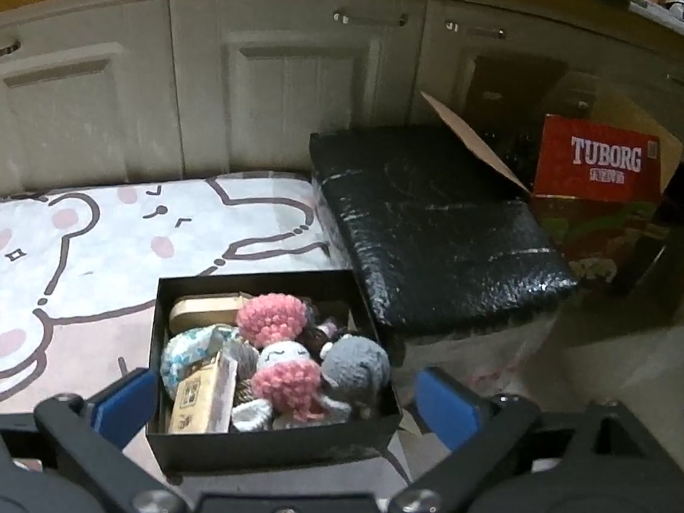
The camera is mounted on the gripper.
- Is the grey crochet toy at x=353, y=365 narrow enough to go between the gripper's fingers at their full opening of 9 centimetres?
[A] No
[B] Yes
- [B] Yes
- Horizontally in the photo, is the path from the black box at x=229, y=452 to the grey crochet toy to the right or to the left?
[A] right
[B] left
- [A] right
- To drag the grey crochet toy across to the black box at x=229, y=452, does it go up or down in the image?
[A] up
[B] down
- [B] down
